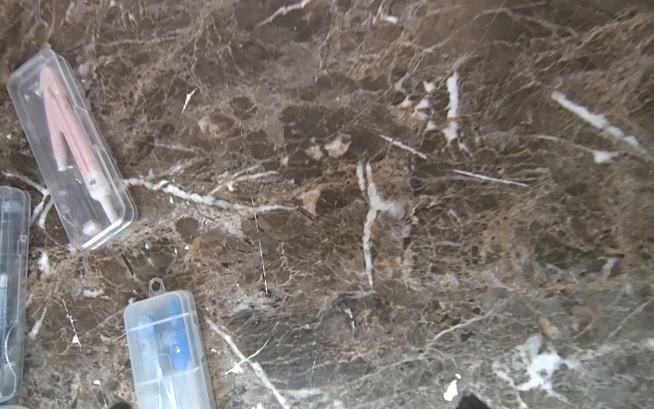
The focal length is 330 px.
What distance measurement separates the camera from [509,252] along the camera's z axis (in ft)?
0.630

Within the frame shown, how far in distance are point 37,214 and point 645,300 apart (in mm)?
382

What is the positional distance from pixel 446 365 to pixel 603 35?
0.194 metres

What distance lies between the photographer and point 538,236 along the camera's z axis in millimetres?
192

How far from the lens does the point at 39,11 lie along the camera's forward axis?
0.249 m

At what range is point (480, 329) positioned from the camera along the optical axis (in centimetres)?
18.6

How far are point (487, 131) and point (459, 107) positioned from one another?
20mm

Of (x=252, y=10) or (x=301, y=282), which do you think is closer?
(x=301, y=282)

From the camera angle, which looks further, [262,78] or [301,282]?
[262,78]

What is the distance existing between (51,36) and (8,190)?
11.8 centimetres

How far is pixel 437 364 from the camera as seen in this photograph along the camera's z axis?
18.5 cm

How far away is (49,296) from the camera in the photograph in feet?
0.689

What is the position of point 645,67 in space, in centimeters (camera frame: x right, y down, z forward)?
(17.1, -6.8, 20.3)

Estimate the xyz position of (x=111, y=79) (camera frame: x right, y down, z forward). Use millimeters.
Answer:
(-160, -86, 233)

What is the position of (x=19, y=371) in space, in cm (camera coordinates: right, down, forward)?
(-21.7, 10.9, 20.0)

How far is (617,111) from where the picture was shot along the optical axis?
20.0 centimetres

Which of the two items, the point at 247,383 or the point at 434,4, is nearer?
the point at 247,383

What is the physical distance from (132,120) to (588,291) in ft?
0.977

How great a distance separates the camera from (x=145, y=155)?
0.221 m

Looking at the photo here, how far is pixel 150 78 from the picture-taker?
0.230 meters

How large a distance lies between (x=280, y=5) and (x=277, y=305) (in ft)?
0.613
